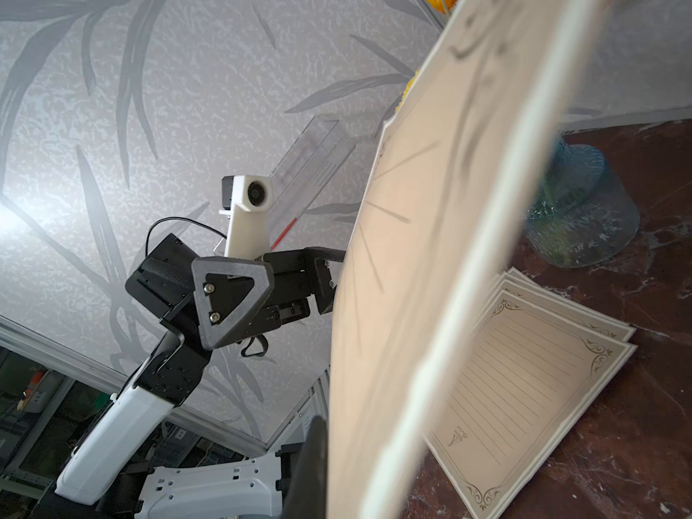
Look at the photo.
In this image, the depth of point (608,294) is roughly 39.4 cm.
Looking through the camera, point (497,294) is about 51.2 cm away.
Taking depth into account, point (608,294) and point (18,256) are 99.5 cm apart.
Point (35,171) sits 50.6 cm from the camera.
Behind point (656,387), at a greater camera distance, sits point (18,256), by 21.7 cm.
